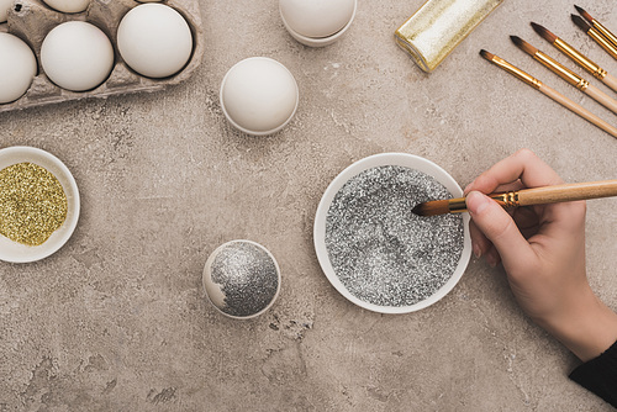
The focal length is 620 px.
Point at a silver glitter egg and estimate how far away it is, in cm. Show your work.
Location: (241, 279)
Edge pixels: (222, 244), (260, 313)
Span in pixels = √((260 - 222)² + (313 - 244)²) = 79 px
True span ≈ 4.6 cm
Depth = focal length × true span / span in pixels = 620 × 4.6 / 79 = 36.1 cm
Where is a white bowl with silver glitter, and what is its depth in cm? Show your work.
Location: (390, 234)
Edge pixels: (364, 158), (417, 310)
Span in pixels = √((417 - 364)² + (310 - 158)²) = 161 px
True span ≈ 9.8 cm
Depth = focal length × true span / span in pixels = 620 × 9.8 / 161 = 37.7 cm
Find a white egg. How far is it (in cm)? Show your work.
Location: (259, 95)
Edge pixels: (235, 65), (283, 126)
Span in pixels = √((283 - 235)² + (126 - 65)²) = 78 px
True span ≈ 4.4 cm
Depth = focal length × true span / span in pixels = 620 × 4.4 / 78 = 35.0 cm
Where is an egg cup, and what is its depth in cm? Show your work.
Location: (219, 290)
Edge pixels: (209, 300), (272, 254)
Span in pixels = √((272 - 209)² + (300 - 254)²) = 78 px
True span ≈ 4.5 cm
Depth = focal length × true span / span in pixels = 620 × 4.5 / 78 = 35.8 cm
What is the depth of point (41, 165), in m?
0.385
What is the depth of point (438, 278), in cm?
38.2
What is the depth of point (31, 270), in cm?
39.2
